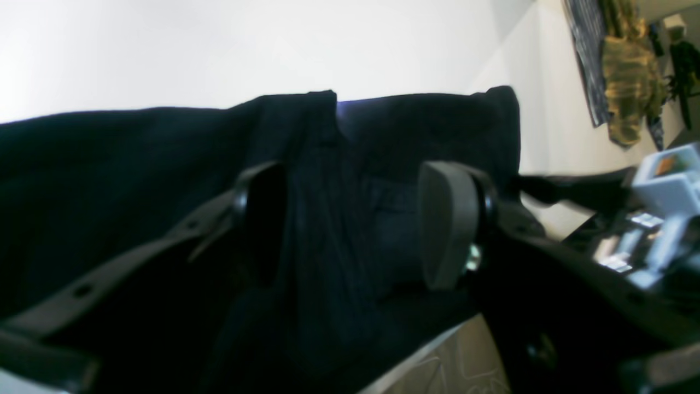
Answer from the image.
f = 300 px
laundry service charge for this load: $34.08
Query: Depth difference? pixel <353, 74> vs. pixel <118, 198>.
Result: 91 mm
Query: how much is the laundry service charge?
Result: the laundry service charge is $34.08.
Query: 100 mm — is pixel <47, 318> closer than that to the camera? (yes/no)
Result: Yes
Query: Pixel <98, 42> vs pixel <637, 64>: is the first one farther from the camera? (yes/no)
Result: No
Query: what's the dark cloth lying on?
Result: the dark cloth is lying on a white surface.
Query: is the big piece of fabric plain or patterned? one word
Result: plain
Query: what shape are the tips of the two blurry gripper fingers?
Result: blocky with rounded corners
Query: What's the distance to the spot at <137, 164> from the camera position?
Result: 153 mm
